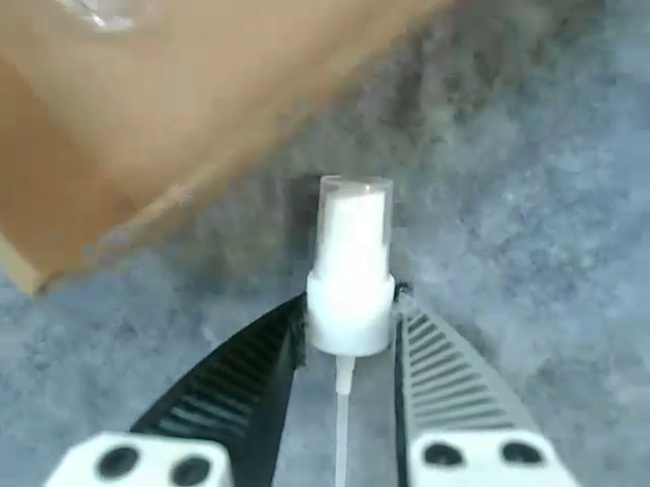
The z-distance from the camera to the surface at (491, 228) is 0.116 metres.
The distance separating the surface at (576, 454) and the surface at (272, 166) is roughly 0.115 metres.
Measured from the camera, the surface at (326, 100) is 0.113 metres away.
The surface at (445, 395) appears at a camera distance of 0.090 metres.
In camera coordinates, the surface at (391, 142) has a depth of 0.114 metres.
